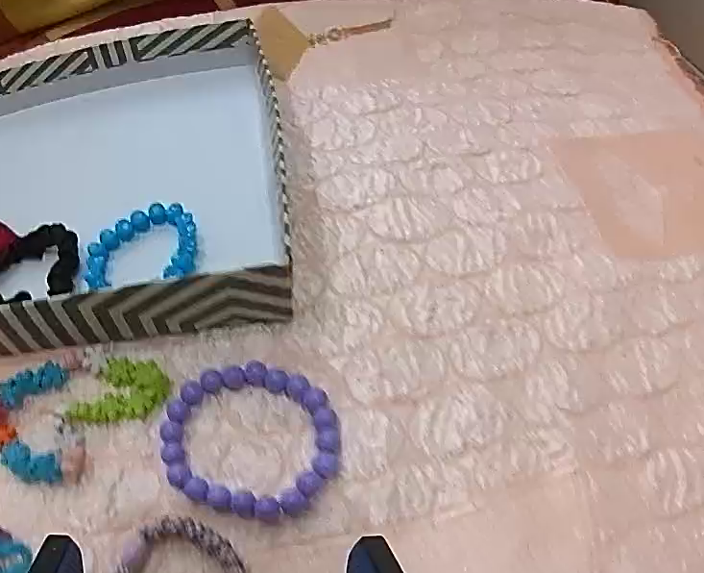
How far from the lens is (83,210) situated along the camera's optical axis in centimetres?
29.2

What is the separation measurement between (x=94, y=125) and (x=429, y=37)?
238 millimetres

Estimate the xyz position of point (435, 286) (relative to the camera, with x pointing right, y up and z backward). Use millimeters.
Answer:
(38, 0, -265)

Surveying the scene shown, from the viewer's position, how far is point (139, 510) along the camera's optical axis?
0.19m

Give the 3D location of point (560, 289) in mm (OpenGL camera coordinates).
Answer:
(99, 2, -268)

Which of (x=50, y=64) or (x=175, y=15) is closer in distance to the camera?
(x=50, y=64)

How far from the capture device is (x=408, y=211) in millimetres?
293

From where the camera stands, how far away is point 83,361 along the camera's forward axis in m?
0.23

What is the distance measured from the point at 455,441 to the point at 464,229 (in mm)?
113

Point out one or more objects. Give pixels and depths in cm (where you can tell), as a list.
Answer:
- teal-green bracelet (69, 418)
- blue bead bracelet (139, 247)
- striped box (46, 333): 22.3 cm
- purple bead bracelet (249, 439)

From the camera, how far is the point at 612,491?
0.20m

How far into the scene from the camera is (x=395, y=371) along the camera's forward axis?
23.5cm

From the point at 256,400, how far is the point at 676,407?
18.3 centimetres

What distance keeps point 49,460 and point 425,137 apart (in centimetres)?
25.9

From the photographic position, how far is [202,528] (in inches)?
7.29

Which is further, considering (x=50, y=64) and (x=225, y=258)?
(x=50, y=64)

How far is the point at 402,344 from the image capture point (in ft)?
0.80

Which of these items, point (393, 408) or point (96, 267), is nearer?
point (393, 408)
